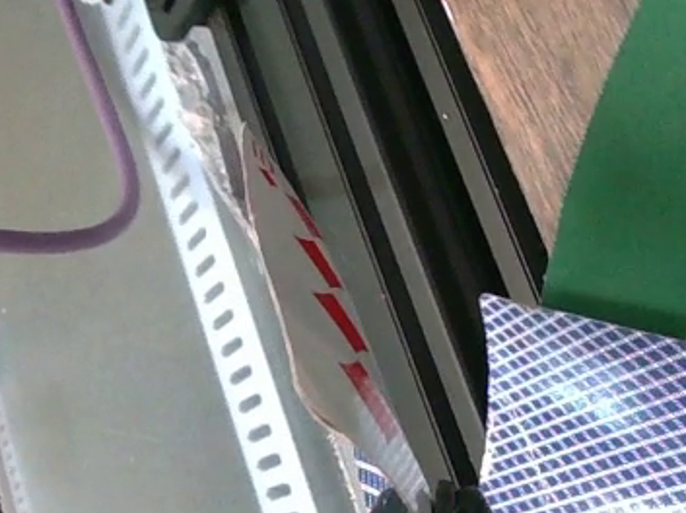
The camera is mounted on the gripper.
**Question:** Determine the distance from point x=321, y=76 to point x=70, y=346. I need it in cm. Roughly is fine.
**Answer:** 27

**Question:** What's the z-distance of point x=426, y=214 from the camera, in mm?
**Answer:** 204

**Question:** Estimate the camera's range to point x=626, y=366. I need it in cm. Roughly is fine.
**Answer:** 15

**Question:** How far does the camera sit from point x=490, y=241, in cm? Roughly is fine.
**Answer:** 19

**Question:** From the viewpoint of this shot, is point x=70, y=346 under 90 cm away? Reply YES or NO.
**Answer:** YES

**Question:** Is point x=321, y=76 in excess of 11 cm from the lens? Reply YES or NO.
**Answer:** YES

